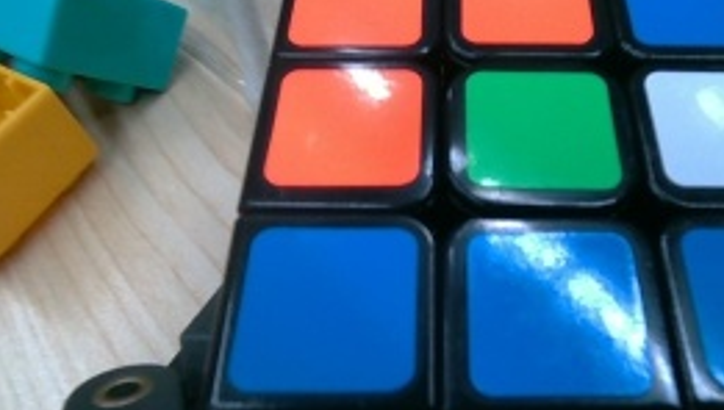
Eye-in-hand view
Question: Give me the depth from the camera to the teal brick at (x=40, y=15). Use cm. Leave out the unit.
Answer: 11.4

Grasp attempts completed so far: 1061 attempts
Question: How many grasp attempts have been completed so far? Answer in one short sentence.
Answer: 1061 grasp attempts have been completed so far.

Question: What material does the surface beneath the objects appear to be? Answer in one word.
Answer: Wood

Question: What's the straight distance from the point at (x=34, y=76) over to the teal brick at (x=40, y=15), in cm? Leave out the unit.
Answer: 1.2

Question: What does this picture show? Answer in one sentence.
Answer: A close-up of a black puzzle cube with colourful square stickers, with a teal brick and a yellow block off to the left.

